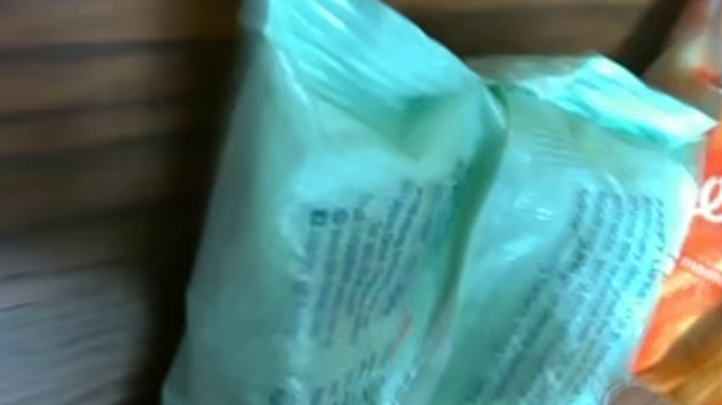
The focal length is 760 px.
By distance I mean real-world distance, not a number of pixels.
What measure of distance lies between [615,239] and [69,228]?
2.68 inches

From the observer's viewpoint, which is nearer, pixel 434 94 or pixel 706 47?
pixel 434 94

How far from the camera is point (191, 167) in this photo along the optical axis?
0.340ft

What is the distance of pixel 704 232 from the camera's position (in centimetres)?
11.7

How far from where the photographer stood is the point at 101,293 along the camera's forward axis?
0.11 metres

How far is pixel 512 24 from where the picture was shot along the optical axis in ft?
0.38

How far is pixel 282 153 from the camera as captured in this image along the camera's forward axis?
0.08m

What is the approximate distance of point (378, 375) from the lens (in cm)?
9.6

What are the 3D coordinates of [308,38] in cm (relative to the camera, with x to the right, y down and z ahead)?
(-0.5, -1.7, 8.3)

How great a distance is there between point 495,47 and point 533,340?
4.6 cm

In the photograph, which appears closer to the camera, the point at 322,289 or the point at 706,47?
the point at 322,289

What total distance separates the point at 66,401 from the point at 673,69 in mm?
106

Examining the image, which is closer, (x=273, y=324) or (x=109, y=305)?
(x=273, y=324)

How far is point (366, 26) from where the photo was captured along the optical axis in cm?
8.5

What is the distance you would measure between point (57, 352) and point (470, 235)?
6.0cm

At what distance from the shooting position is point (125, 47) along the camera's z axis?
0.09 meters

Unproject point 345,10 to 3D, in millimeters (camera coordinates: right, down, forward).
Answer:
(-1, -21, 84)

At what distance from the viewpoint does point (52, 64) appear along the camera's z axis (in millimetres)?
88

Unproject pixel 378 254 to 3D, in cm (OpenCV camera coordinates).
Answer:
(0.2, 0.6, 8.6)

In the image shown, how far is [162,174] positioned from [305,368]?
33mm

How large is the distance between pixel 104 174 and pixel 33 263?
14 mm
